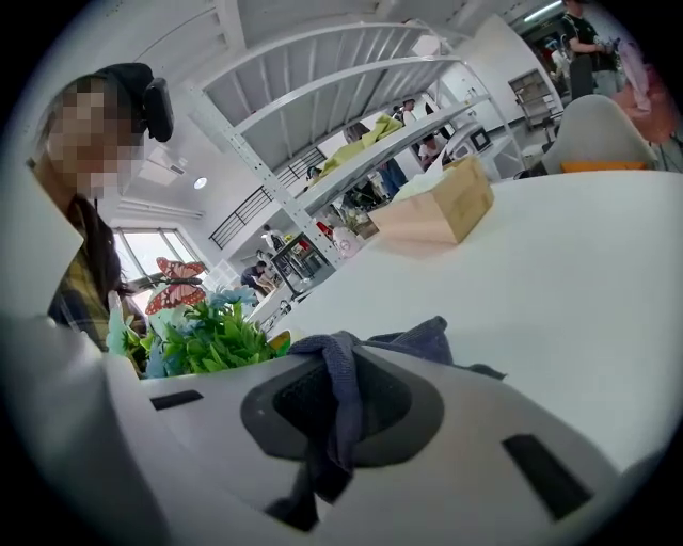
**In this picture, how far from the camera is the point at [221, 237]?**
Around 6.157 m.

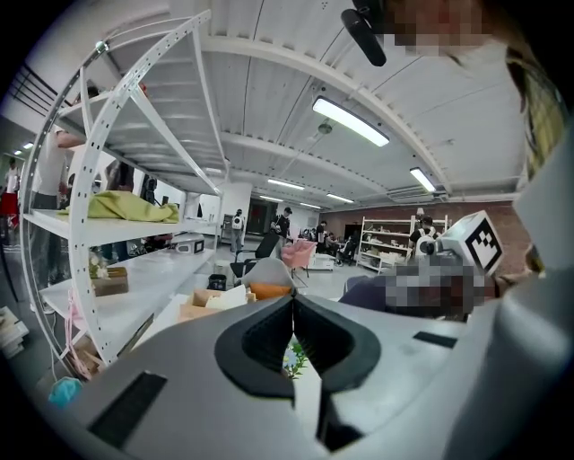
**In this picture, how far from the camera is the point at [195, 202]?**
Around 1.902 m.

